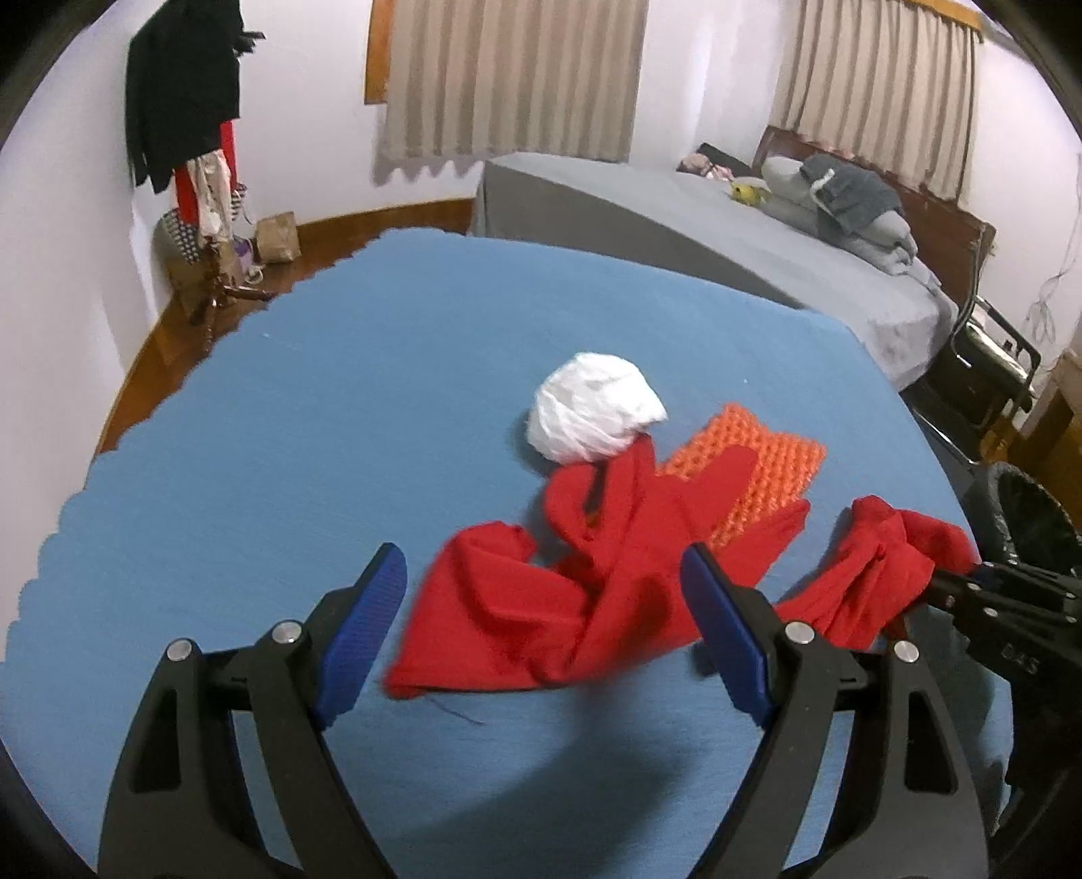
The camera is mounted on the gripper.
The white crumpled wad width in meters? Leave out the unit.
Answer: 0.060
Measure the white crumpled wad at (596, 406) to the red cloth at (596, 582), straight line. Use meters. Leave out the unit.
Answer: 0.077
How far are the grey bed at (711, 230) and the blue table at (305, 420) from each other in meters? Leave out the unit.
Answer: 0.993
